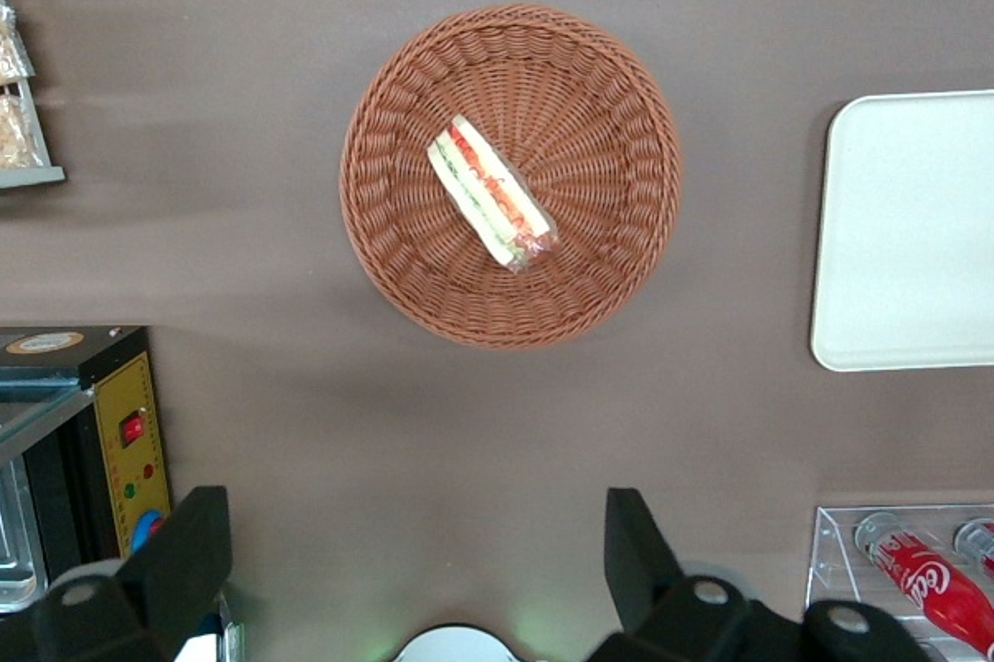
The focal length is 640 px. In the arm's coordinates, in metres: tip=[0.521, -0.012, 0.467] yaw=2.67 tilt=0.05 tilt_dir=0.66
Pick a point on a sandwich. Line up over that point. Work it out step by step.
Sandwich: at (491, 193)
Spot straight below the gripper: (465, 244)
Error right in the image ≈ 0.022 m
Error up in the image ≈ 0.053 m
Image right, in the arm's axes = (cos(yaw), sin(yaw)) = (cos(2.67), sin(2.67)) = (-0.891, 0.454)
Image up, in the arm's axes = (-sin(yaw), cos(yaw)) = (-0.454, -0.891)
Move = error right * image right + error up * image up = 0.022 * (-0.891, 0.454) + 0.053 * (-0.454, -0.891) = (-0.044, -0.037) m
New position = tip + move = (0.521, -0.012) + (-0.044, -0.037) = (0.477, -0.049) m
Distance to move = sqrt((-0.044)^2 + (-0.037)^2) = 0.057 m
Lined up already (within 0.02 m)? 0.057 >= 0.02, so no
